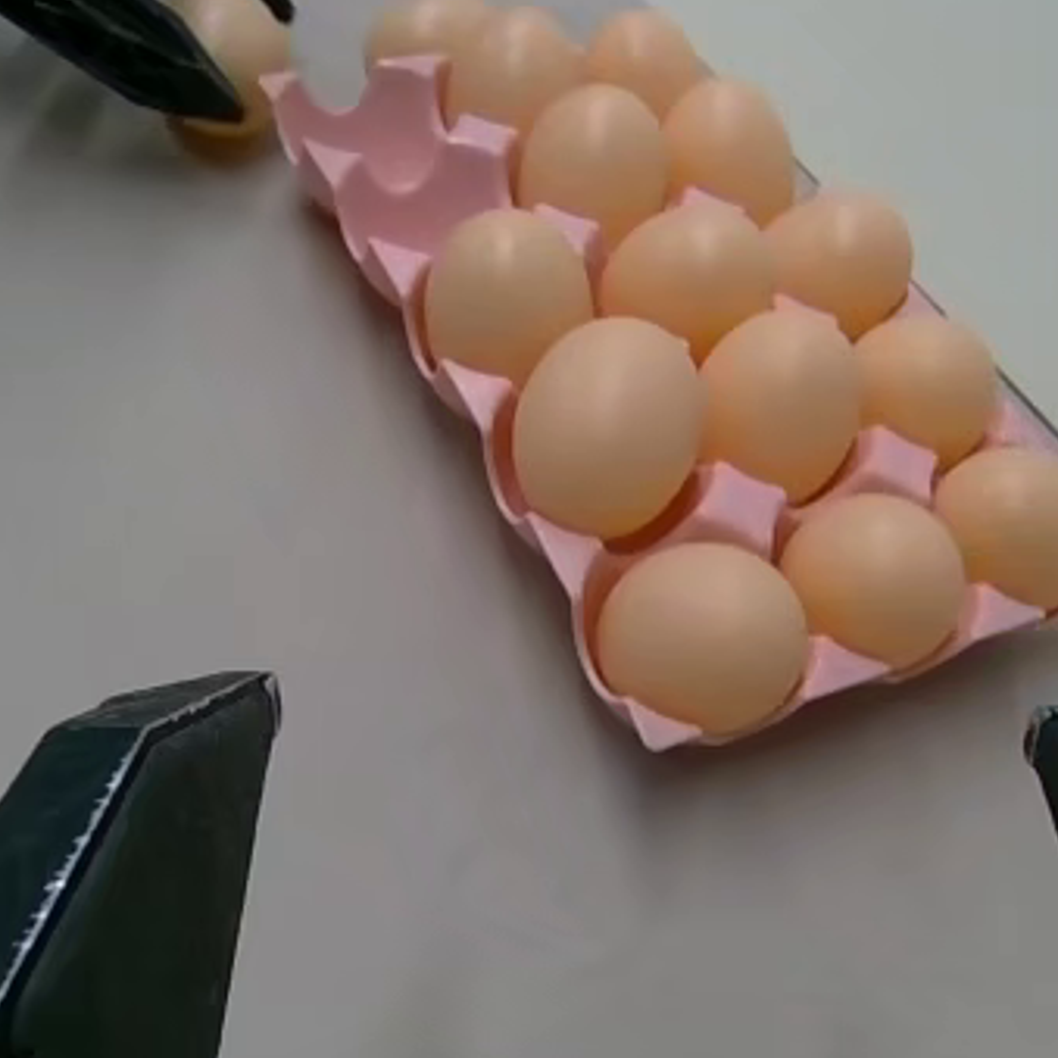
Query: Does a 2 cm opening suffice to grasp the egg at pixel (x=703, y=641) across its width?
Result: no
